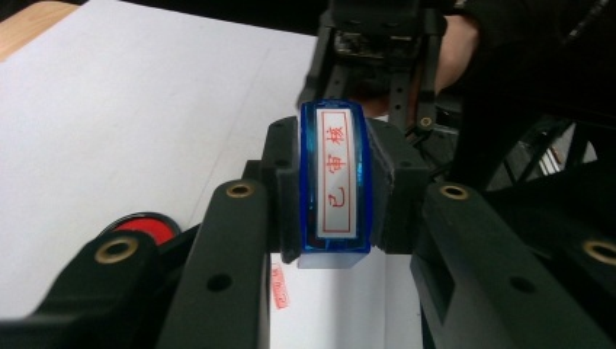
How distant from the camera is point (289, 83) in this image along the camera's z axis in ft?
1.36

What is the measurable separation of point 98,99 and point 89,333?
0.39 m

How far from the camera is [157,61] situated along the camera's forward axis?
41.1 cm

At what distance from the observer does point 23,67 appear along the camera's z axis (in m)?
0.38

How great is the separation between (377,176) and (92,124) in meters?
0.35

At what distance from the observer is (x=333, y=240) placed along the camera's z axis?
91mm

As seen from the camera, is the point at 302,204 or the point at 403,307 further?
the point at 403,307

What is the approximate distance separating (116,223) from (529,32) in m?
0.38

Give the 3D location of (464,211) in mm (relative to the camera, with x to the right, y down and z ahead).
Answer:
(36, 8, 72)

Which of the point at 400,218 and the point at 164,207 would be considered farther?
the point at 164,207

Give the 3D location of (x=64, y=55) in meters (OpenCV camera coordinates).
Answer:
(-0.309, -0.151, 0.397)

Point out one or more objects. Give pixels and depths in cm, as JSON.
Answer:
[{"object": "small red imprint", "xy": [281, 287], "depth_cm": 24.5}]

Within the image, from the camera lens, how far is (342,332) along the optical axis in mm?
229

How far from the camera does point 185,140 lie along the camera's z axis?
33.1cm

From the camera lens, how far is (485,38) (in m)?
0.26

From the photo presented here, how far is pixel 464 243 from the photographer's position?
0.202 feet

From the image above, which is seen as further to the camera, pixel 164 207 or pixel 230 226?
pixel 164 207

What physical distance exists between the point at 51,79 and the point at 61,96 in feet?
0.12
